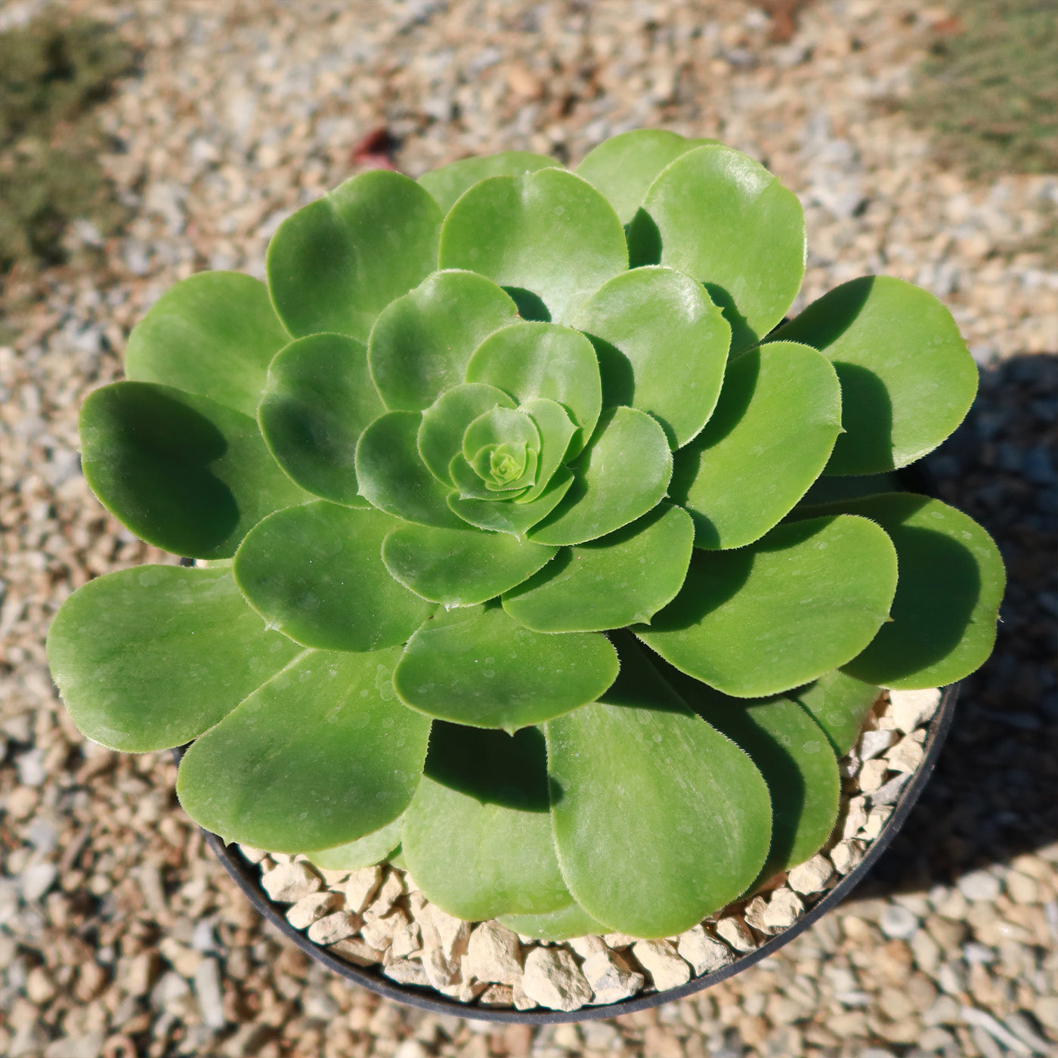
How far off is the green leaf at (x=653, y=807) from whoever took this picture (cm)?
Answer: 30.1
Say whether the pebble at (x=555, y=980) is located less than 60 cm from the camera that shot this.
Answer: yep
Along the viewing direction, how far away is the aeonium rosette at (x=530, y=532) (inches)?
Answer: 12.0
